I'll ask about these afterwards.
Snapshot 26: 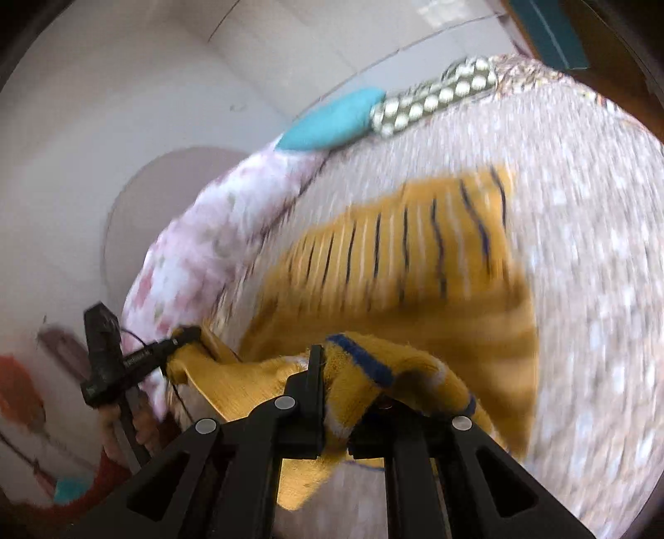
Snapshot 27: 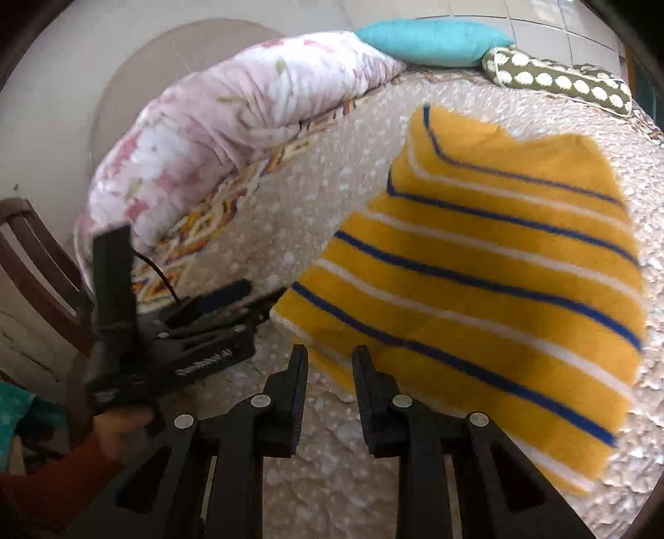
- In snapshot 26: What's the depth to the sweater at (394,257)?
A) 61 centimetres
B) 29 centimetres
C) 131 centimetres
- B)
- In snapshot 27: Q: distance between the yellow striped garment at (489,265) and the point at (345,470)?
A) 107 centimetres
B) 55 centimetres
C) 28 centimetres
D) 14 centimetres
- D)
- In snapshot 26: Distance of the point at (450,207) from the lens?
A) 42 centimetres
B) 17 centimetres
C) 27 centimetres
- C)
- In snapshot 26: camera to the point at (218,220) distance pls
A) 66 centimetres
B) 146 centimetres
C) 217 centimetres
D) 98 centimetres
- A)
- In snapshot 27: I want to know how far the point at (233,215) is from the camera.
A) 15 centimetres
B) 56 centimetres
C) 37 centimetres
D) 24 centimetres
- C)
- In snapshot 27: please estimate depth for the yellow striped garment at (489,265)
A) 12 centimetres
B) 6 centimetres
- A)
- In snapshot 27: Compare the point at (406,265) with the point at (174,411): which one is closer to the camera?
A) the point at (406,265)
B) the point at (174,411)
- A)
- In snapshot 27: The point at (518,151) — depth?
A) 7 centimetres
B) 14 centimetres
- B)
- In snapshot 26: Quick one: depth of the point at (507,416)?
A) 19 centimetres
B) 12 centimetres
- B)
